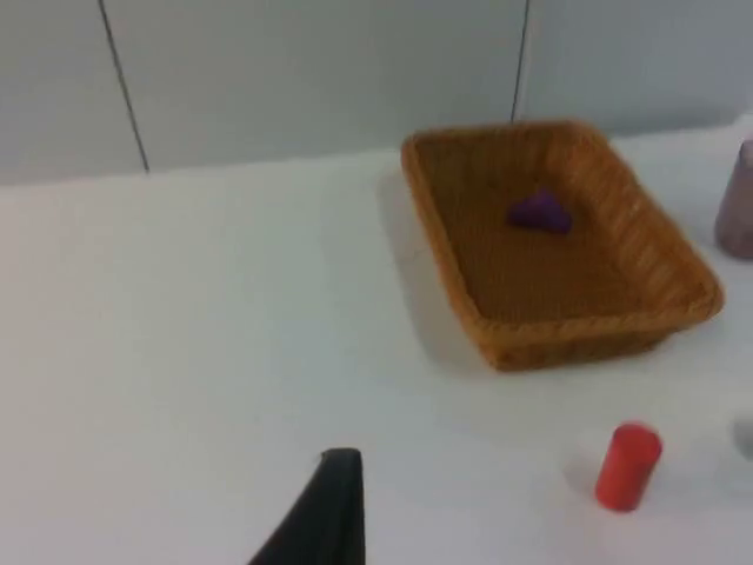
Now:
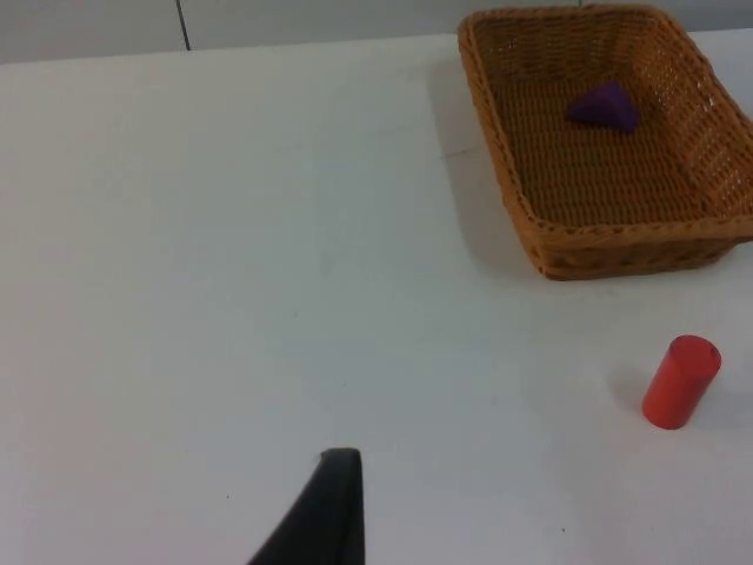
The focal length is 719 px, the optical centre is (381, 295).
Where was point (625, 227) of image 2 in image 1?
[564, 323]
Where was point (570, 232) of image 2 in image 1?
[513, 330]
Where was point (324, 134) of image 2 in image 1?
[280, 247]
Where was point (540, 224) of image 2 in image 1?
[485, 323]
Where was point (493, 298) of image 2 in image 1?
[447, 395]
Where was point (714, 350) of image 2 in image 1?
[655, 436]
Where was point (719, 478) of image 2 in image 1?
[672, 560]
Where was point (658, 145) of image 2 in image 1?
[591, 245]
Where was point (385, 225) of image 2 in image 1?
[341, 330]
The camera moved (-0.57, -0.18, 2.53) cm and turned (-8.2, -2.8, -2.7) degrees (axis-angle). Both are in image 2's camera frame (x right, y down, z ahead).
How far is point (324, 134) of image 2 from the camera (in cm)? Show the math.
Match in image 1: (280, 247)
Lens distortion: small
Without the rotation = (280, 247) rotated by (8.2, 2.8, 2.7) degrees = (319, 139)
Parallax in x = 319 - 324 = -5 px, too small to triangulate
Depth ≈ 65.6 cm
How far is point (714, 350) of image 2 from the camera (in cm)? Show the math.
Match in image 1: (655, 436)
Lens distortion: small
Without the rotation = (655, 436) rotated by (8.2, 2.8, 2.7) degrees = (686, 347)
Parallax in x = 686 - 714 = -28 px
Pixels from centre = 686 - 381 = 305 px
Depth = (focal length · move right - pixels from centre · move ahead) / parallax = (719 · (-0.57) - 305 · 2.53) / (-28) = (-409.83 - 771.65) / (-28) = -1181.48 / (-28) = 42.2 cm
